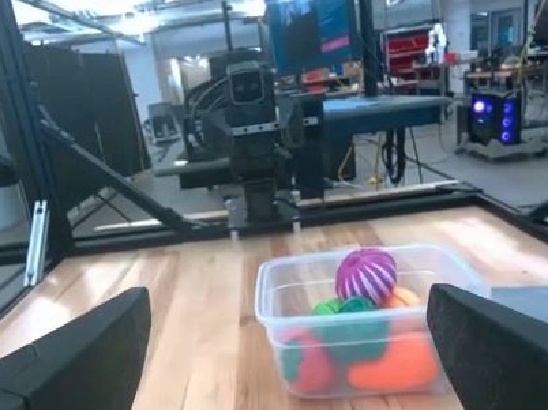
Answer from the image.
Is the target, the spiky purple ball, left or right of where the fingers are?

right

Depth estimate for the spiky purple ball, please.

36.9 cm

